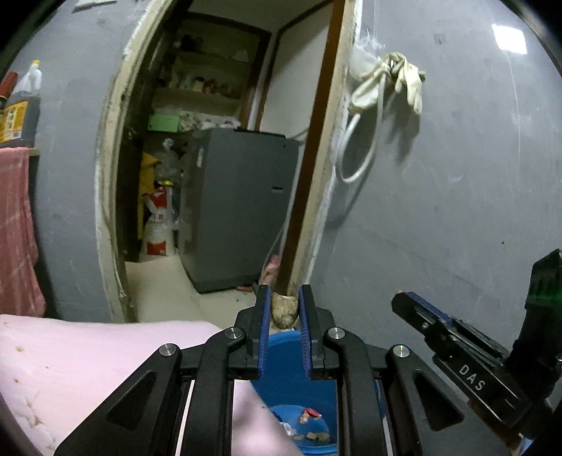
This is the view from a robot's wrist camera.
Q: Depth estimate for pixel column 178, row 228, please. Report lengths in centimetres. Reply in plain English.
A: About 136.5 centimetres.
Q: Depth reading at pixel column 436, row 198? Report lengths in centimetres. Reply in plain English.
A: 52.0 centimetres.
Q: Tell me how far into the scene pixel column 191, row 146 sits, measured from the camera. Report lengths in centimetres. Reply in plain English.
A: Approximately 108.2 centimetres.
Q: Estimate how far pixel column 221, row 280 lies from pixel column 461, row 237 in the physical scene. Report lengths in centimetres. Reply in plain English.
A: approx 110.7 centimetres
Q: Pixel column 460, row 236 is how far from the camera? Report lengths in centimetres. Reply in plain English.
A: 45.6 centimetres from the camera.
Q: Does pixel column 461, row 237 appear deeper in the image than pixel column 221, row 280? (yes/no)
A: No.
